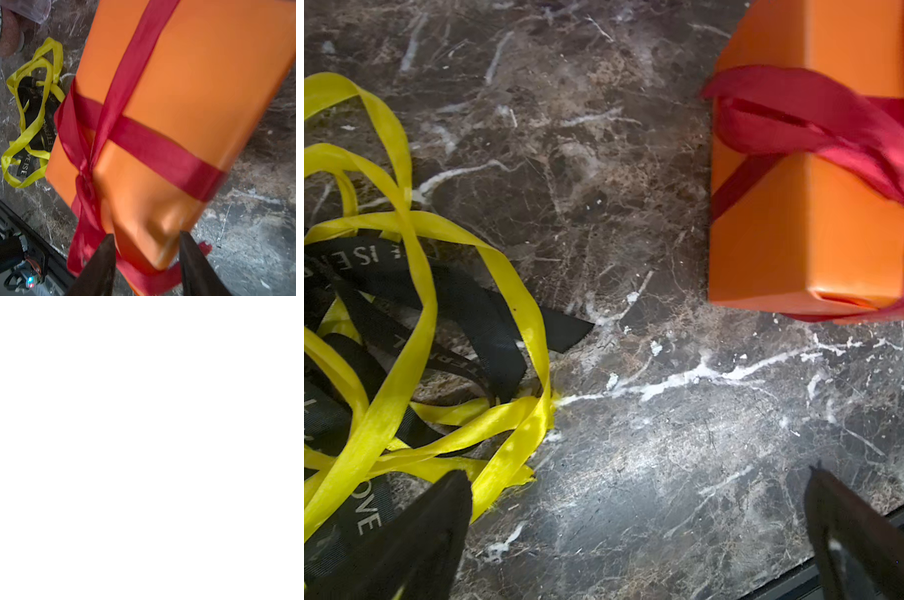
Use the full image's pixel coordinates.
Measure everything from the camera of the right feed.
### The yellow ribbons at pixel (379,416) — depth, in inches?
Approximately 7.5 inches.

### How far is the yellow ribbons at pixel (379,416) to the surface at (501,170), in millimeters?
~158 millimeters

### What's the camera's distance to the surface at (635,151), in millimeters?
That's 252 millimeters.

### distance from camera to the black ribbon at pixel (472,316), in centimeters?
Maybe 23.4 centimeters.

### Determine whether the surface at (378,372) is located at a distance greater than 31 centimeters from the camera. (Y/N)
N

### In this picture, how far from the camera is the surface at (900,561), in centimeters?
Somewhere near 5.8 centimeters.

